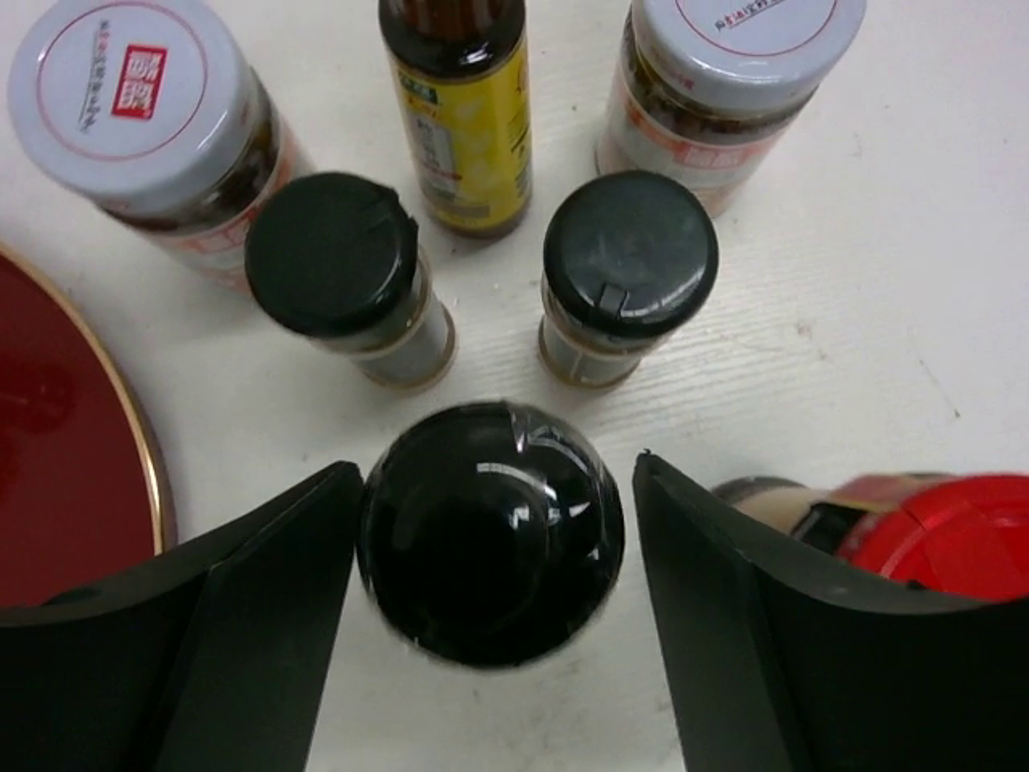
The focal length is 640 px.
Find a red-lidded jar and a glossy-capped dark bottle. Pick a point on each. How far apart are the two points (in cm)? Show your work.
Red-lidded jar: at (949, 531), depth ~ 10.7 cm
Glossy-capped dark bottle: at (489, 539), depth ~ 11.5 cm
Difference across the image ~ 7.9 cm
Depth difference = 11.5 - 10.7 = 0.8 cm
Straight-line distance = sqrt(difference across the image**2 + depth difference**2) = sqrt(7.9**2 + 0.8**2) = 7.9 cm
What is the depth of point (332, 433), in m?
0.244
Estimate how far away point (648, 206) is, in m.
0.148
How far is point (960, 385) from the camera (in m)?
0.247
